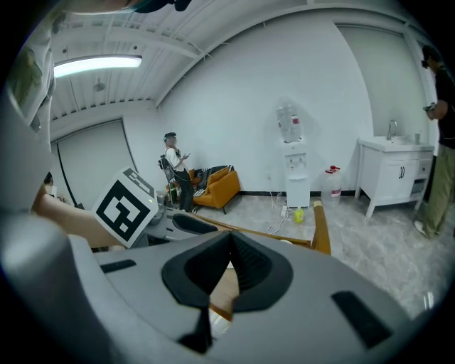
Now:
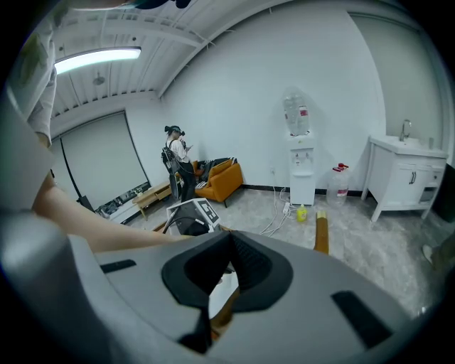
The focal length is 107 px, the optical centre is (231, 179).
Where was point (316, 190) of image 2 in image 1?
[311, 192]
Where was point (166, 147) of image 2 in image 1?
[164, 155]
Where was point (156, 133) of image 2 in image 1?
[152, 141]
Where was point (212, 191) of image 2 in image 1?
[211, 198]
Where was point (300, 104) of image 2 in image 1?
[292, 113]
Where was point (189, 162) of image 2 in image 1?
[185, 170]
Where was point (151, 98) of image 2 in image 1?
[148, 107]
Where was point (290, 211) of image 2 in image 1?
[288, 214]
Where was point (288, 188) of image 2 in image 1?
[284, 193]
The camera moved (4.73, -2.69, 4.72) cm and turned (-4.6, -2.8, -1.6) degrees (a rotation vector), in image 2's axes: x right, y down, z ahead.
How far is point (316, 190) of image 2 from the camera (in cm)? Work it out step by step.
Same point in image 1: (311, 192)
Lens distortion: too large to triangulate
Depth by eye ≈ 126.7 cm
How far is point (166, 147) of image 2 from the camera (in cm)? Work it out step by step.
Same point in image 1: (164, 155)
Lens distortion: too large to triangulate
Depth by eye ≈ 154.1 cm
